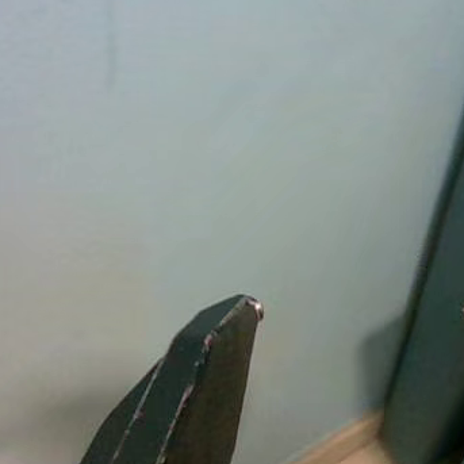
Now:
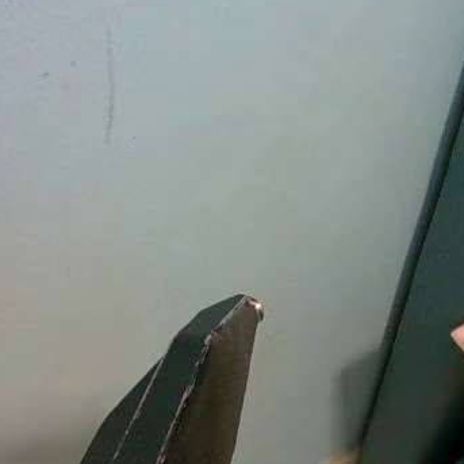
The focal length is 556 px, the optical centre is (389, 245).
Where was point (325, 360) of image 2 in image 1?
[349, 324]
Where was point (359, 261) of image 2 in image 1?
[382, 225]
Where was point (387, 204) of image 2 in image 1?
[410, 166]
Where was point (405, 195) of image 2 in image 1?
[429, 156]
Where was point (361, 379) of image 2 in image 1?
[386, 342]
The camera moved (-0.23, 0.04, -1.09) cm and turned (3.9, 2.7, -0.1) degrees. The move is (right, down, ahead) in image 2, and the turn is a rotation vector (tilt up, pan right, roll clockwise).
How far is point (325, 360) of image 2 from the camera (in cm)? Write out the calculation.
Same point in image 1: (349, 324)
Lens distortion: small
Without the rotation = (349, 324) rotated by (-3.9, -2.7, 0.1) degrees = (322, 363)
Shift in x = 322 - 325 = -3 px, too small to triangulate
Depth by eye ≈ 56.7 cm
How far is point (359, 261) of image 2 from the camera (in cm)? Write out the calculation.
Same point in image 1: (382, 225)
Lens distortion: small
Without the rotation = (382, 225) rotated by (-3.9, -2.7, 0.1) degrees = (356, 263)
Shift in x = 356 - 359 = -3 px, too small to triangulate
Depth by eye ≈ 49.1 cm
